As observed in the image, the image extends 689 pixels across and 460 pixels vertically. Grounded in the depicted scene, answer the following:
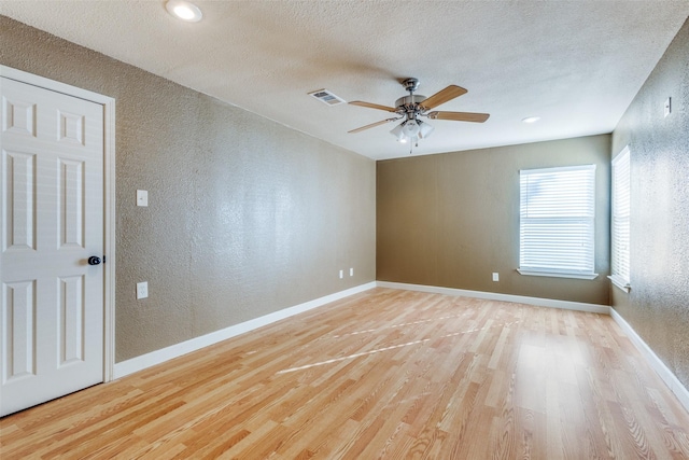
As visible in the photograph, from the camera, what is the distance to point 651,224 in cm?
256

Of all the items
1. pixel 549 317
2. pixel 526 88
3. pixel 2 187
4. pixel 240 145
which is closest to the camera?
pixel 2 187

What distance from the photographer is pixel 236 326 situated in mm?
3273

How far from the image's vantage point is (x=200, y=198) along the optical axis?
2.96 m

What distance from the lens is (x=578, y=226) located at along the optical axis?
430cm

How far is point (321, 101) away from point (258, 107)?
2.31 ft

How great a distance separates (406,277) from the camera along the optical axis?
5.62m

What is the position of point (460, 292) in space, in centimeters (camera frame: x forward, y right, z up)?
(513, 189, -102)

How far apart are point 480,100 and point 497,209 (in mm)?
2282

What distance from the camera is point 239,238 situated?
3.34m

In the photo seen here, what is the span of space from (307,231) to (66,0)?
305cm

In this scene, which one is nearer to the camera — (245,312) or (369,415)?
(369,415)

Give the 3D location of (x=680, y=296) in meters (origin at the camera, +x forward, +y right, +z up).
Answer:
(2.02, 2.16, -0.43)

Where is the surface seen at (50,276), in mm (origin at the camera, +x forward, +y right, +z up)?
(2061, -1926, -303)

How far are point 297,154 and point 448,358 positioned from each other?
2.93 m

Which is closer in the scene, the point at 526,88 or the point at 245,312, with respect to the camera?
the point at 526,88

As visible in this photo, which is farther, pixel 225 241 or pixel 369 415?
pixel 225 241

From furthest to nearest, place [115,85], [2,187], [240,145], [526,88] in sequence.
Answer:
[240,145]
[526,88]
[115,85]
[2,187]

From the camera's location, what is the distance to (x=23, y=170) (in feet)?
6.36

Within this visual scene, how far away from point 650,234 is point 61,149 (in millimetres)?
4452

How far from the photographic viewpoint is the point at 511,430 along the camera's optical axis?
1.74 metres

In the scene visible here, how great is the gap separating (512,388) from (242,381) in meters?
1.92

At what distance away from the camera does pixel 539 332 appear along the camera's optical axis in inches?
133
